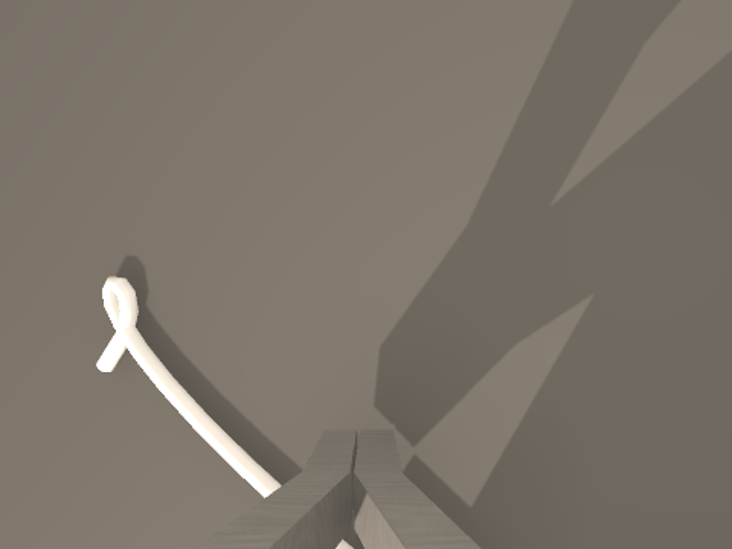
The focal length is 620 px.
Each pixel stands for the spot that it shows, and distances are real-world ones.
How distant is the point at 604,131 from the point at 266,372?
10.2cm

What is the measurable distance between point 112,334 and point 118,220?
3.4 centimetres

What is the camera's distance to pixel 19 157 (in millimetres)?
199

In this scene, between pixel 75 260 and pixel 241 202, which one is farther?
pixel 75 260

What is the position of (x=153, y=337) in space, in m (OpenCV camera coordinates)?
(-0.061, 0.018, 0.180)

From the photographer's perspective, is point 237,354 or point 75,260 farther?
point 75,260

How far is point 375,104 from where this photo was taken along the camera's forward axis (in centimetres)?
14.8

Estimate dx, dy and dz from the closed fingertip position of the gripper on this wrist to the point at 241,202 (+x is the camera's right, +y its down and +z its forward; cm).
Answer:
(-3.1, -6.2, 2.0)

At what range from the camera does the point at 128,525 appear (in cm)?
18.7

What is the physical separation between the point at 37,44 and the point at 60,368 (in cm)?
10.0

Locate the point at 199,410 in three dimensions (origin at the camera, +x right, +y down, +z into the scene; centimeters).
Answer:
(-4.6, 3.7, 17.0)

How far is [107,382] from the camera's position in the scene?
0.188 m

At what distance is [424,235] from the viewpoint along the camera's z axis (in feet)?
0.473

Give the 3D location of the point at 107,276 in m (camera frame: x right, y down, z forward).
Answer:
(-0.077, 0.001, 0.186)

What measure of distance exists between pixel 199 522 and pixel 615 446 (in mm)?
116

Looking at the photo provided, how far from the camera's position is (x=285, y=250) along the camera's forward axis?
0.160 m

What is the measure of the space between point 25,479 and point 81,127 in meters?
0.115

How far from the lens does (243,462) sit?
16.3 cm

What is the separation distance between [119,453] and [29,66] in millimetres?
123

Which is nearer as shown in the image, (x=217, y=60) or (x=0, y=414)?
(x=217, y=60)

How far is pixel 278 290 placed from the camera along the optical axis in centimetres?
16.2

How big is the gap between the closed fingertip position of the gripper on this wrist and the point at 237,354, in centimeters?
4.5

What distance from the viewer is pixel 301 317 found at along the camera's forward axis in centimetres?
15.9
